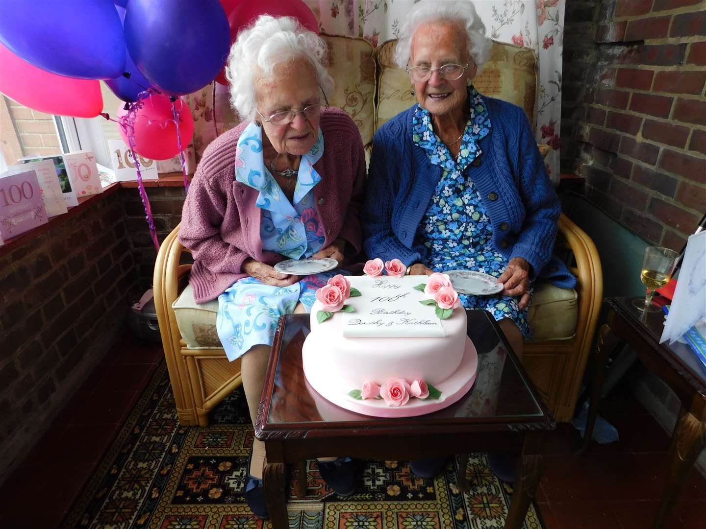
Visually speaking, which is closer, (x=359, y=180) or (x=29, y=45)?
(x=29, y=45)

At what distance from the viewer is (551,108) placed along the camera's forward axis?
6.91 ft

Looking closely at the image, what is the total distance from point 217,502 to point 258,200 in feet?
3.14

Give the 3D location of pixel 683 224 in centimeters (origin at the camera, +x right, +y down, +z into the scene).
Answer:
(114, -14, 153)

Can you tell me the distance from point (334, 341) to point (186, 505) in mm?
913

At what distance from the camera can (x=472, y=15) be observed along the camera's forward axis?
1.40m

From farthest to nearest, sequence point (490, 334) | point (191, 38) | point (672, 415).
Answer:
point (672, 415) > point (191, 38) > point (490, 334)

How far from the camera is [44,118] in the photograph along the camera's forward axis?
2.05 m

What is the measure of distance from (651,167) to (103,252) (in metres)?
2.36

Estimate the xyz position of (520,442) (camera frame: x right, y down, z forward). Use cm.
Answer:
(34, 36, 89)

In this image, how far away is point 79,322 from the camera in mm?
1891

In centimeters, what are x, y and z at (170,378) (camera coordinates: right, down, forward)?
(-66, 41, 160)

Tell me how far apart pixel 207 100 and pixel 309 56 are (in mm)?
924

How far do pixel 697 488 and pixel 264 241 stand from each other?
1.60 m

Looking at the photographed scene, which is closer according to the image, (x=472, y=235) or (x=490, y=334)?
(x=490, y=334)

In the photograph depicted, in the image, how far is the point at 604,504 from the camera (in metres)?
1.35

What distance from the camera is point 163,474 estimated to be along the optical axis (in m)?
1.47

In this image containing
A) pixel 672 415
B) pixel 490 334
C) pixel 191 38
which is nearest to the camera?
pixel 490 334

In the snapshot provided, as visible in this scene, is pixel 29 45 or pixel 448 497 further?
pixel 448 497

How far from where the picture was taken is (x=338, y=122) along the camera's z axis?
155cm

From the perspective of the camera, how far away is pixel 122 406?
5.78ft

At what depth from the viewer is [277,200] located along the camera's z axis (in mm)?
1435

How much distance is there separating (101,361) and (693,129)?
8.26ft
